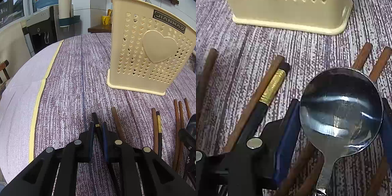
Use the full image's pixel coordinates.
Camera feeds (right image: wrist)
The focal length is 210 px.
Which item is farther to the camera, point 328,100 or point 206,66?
point 206,66

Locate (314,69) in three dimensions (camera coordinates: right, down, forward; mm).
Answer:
(16, -23, 169)

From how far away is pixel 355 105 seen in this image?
0.100m

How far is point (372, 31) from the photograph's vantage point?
17.6 cm

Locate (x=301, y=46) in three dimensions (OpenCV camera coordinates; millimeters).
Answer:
(7, -46, 184)

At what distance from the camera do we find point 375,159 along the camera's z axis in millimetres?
124

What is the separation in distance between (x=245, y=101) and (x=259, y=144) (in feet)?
0.290

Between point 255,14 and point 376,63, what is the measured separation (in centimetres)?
13.2

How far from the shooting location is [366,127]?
97 mm

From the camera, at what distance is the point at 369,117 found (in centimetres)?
9.7

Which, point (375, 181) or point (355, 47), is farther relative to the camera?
point (355, 47)

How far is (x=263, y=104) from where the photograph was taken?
15.7 cm

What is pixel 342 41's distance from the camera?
17.8cm

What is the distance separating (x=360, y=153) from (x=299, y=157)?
0.040m

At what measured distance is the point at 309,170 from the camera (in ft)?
0.427

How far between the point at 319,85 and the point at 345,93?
0.046 ft
